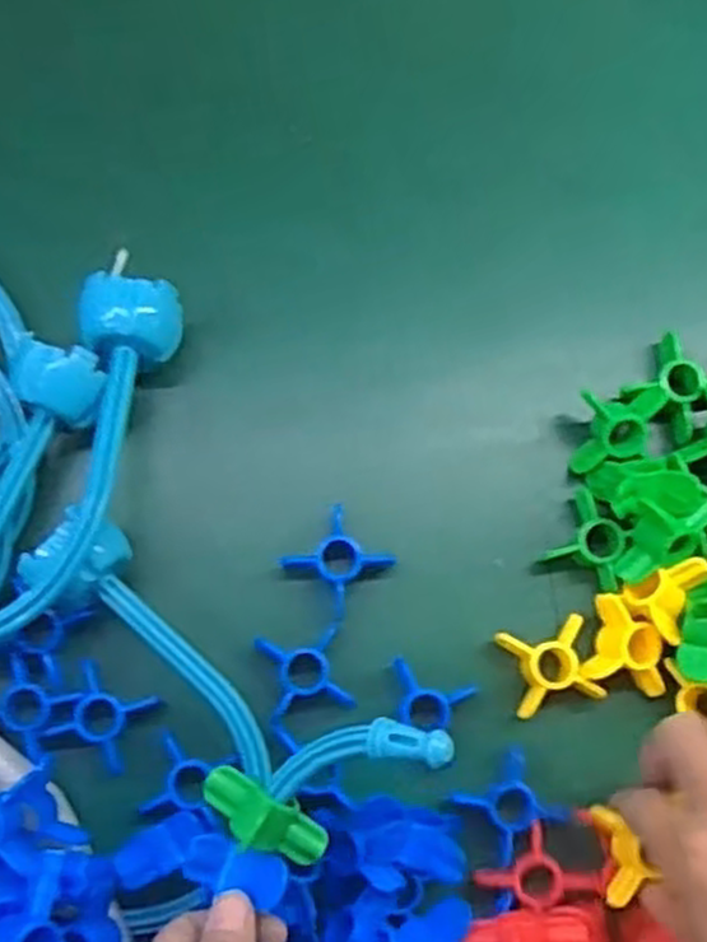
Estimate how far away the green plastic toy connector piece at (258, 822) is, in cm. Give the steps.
Endpoints: (203, 786), (320, 859)
Actual span ≈ 5.7 cm
Apparent span = √((320 - 203)² + (859 - 786)²) = 138 px
Focal length ≈ 1000 px
Distance = focal length · actual span / apparent span = 1000 · 5.7 / 138 = 41.3 cm
